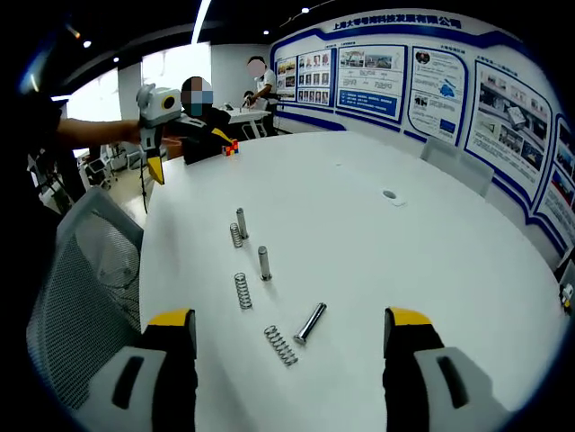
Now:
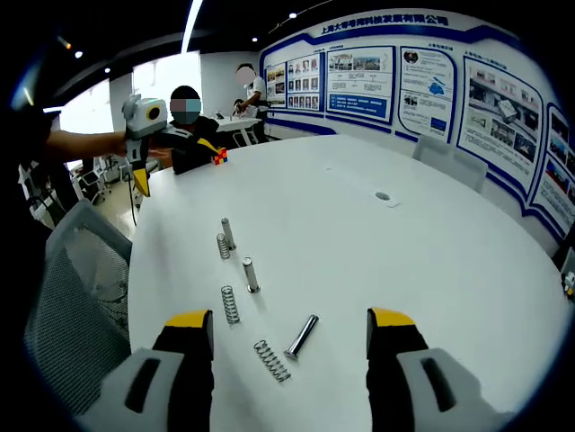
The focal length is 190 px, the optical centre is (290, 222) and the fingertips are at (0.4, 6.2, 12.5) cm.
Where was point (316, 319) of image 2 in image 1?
[324, 307]
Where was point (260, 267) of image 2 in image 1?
[274, 257]
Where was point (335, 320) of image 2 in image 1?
[343, 310]
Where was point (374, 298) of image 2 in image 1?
[379, 292]
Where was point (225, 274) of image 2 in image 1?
[238, 261]
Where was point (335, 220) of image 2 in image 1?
[344, 215]
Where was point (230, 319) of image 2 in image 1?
[243, 305]
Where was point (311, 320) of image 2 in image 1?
[319, 308]
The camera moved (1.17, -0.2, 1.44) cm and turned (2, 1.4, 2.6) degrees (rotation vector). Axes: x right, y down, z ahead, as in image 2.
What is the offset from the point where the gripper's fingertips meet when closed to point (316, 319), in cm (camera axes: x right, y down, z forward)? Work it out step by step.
Same point in image 1: (324, 307)
Lens distortion: small
With the camera's turn undone = (324, 307) rotated by (-2, -1.4, -2.6) degrees = (324, 313)
Parallax in x = 324 - 316 = 8 px, too small to triangulate
Depth by eye: about 20.1 cm
Right of the camera: about 3.0 cm
Down from the camera: about 11.3 cm
Offset = (right, down, depth) - fingertips = (3.0, 11.3, 20.1) - (0.4, 6.2, 12.5) = (2.6, 5.1, 7.6) cm
Is that point where the fingertips would close? no
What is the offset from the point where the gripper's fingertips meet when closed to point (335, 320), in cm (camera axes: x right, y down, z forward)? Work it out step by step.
Same point in image 1: (343, 310)
Lens distortion: too large to triangulate
Depth by eye: about 20.4 cm
Right of the camera: about 5.5 cm
Down from the camera: about 11.9 cm
Offset = (right, down, depth) - fingertips = (5.5, 11.9, 20.4) - (0.4, 6.2, 12.5) = (5.1, 5.7, 7.9) cm
Is that point where the fingertips would close? no
